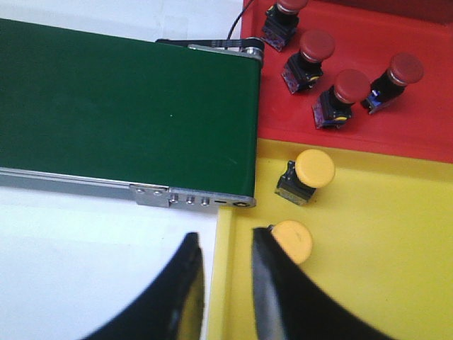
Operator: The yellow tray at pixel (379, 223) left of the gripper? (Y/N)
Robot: N
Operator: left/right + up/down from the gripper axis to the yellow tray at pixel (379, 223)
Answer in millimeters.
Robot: right by 168 millimeters; down by 131 millimeters
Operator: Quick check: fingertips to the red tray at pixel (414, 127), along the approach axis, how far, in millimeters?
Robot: 331 millimeters
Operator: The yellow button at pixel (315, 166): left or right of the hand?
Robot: right
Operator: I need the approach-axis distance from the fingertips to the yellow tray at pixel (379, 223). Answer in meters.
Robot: 0.246 meters
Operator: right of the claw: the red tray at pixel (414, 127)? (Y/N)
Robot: Y
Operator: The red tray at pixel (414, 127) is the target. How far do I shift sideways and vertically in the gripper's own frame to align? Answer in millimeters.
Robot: right by 233 millimeters; down by 44 millimeters
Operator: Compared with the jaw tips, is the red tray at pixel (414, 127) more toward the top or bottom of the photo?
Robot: top
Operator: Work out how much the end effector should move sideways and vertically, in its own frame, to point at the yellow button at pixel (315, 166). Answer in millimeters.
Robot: right by 80 millimeters; down by 47 millimeters
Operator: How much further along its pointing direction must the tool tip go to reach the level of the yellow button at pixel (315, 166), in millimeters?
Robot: 203 millimeters
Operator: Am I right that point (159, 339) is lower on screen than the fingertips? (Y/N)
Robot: Y
